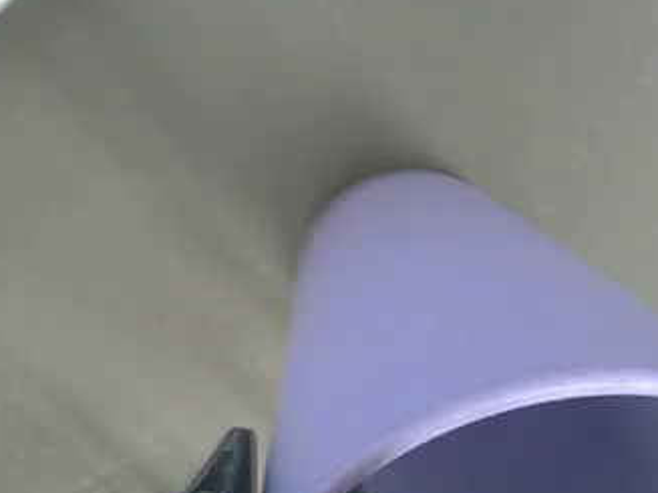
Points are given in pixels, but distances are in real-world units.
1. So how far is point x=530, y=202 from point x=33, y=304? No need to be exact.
approx. 14 cm
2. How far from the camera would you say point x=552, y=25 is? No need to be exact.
approx. 20 cm
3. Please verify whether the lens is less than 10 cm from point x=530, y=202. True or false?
false
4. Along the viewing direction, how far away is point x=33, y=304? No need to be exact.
approx. 22 cm
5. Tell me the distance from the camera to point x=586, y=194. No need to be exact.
approx. 22 cm
